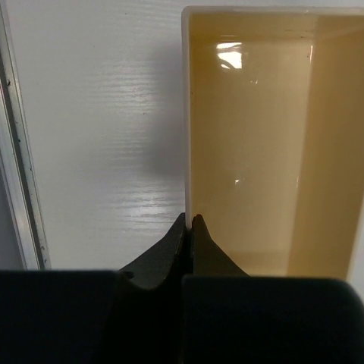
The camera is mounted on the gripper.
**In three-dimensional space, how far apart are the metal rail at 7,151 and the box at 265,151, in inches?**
6.6 in

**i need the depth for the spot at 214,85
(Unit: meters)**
0.167 m

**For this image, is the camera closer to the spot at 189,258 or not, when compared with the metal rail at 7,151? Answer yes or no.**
yes

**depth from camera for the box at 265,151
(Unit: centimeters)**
18.1 cm

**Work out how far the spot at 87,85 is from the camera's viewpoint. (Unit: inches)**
7.2 in

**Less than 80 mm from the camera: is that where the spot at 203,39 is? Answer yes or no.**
no

